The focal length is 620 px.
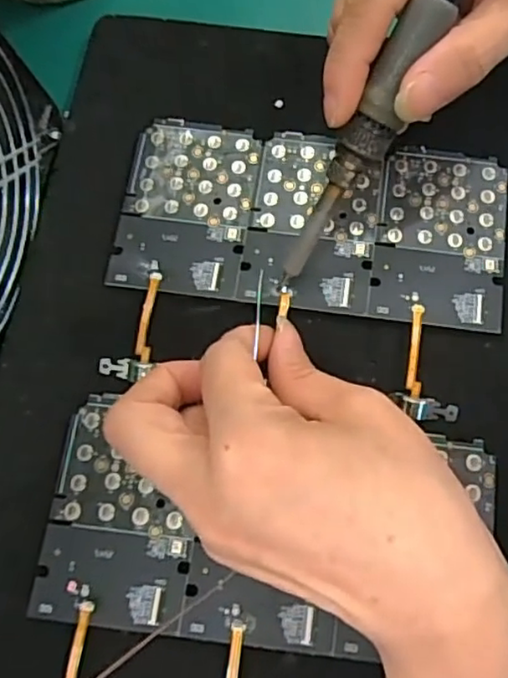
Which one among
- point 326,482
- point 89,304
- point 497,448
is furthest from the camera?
point 89,304

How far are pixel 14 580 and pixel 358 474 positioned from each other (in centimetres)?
14.7

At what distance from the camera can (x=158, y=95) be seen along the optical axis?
0.281m

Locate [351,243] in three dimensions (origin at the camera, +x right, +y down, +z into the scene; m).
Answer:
(0.042, -0.041, 0.260)

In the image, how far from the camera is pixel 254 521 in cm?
18.2

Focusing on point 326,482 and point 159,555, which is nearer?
point 326,482

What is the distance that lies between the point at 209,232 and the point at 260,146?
0.151 ft

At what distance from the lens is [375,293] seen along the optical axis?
10.07 inches

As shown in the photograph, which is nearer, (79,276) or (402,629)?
(402,629)

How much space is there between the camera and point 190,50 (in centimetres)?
29.0

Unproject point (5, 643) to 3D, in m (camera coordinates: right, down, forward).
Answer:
(-0.088, 0.108, 0.254)

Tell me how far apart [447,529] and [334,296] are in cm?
10.7

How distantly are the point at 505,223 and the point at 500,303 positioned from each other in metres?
0.036

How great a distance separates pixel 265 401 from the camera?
19.1 cm

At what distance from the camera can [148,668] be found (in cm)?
24.4

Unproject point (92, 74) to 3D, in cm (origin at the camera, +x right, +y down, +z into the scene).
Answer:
(-7.7, -12.7, 29.2)

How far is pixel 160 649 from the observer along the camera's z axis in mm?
244

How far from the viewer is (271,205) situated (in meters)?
0.267

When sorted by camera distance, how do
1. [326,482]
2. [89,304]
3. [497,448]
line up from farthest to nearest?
1. [89,304]
2. [497,448]
3. [326,482]

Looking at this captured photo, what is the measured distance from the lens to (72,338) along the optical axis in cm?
27.0

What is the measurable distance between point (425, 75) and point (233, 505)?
14.5 centimetres

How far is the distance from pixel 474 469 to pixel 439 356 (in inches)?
1.80

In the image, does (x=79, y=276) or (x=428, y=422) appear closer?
(x=428, y=422)
